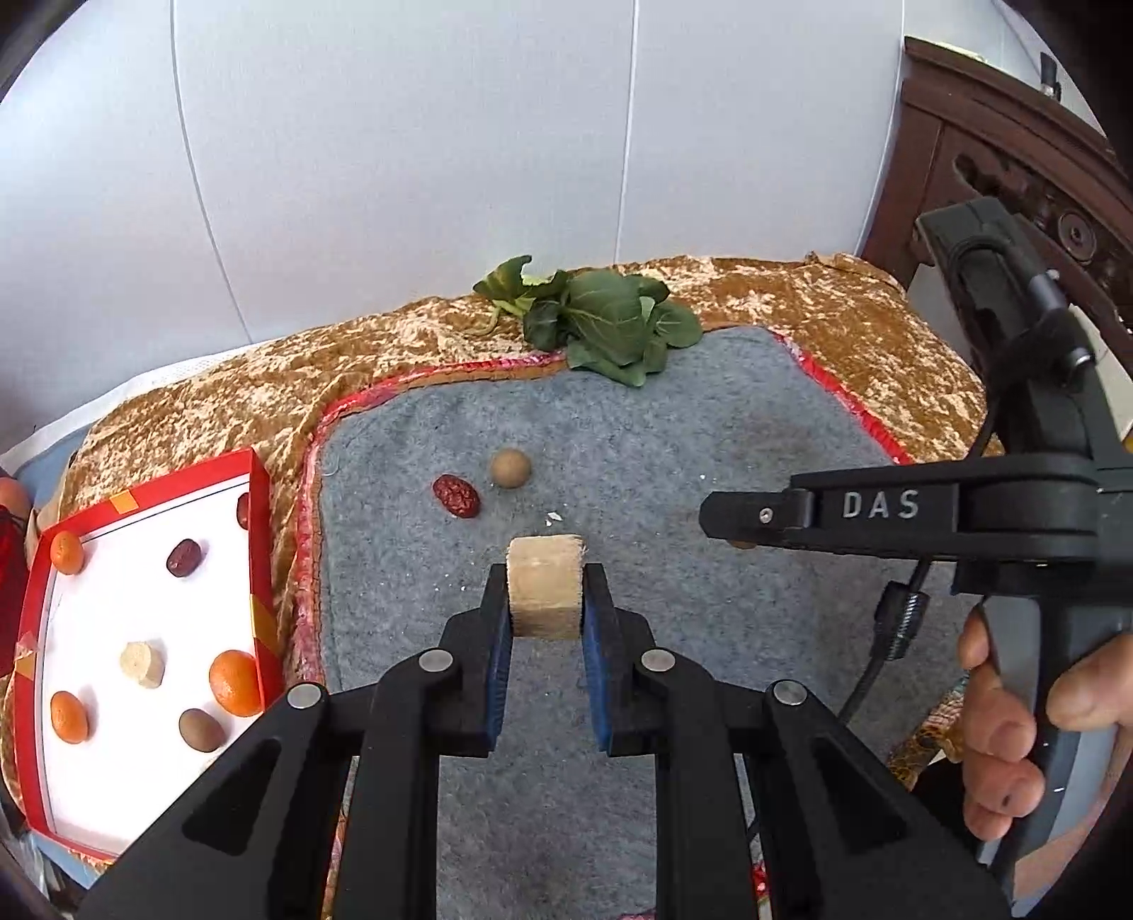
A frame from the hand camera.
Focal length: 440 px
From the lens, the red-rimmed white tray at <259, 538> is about 21.5cm away.
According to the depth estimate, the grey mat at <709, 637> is 18.9cm from the camera.
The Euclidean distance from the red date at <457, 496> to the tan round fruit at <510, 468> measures 3.6cm.
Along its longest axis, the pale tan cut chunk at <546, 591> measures 2.6cm.
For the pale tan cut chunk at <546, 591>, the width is 1.8cm.
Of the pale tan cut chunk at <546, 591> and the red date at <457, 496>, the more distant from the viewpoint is the red date.
